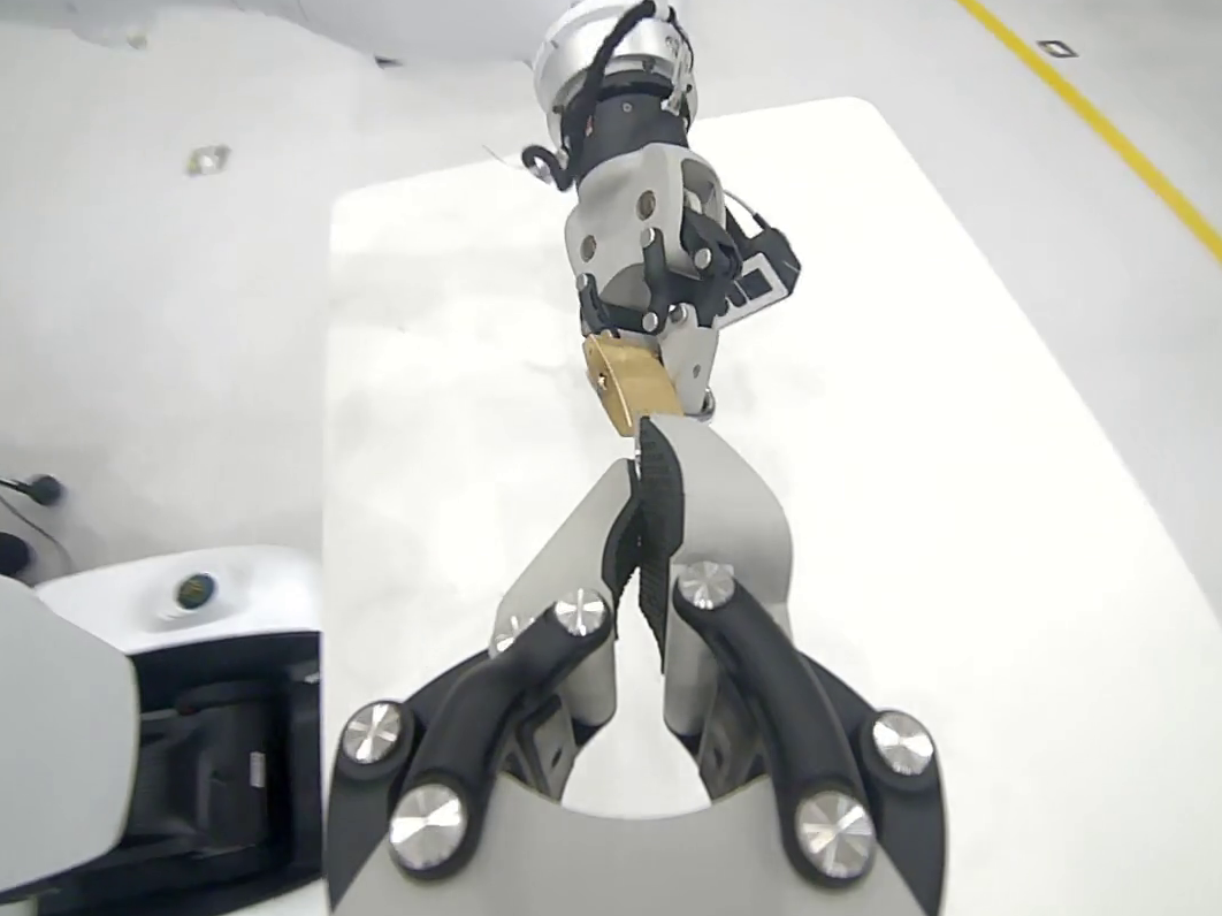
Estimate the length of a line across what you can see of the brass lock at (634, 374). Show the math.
True size ≈ 2.9 cm
Endpoints: (597, 392), (660, 363)
Size in the image = √((660 − 597)² + (392 − 363)²) = 69 px
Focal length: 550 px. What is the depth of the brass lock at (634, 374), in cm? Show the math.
Depth = focal length × true size ÷ size in the image = 550 × 2.9 ÷ 69 = 23.1 cm
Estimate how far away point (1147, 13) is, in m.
1.995
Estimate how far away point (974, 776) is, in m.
0.304
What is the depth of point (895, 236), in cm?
50.4
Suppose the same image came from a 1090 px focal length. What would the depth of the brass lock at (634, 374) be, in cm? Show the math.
Depth = focal length × true size ÷ size in the image = 1090 × 2.9 ÷ 69 = 45.8 cm
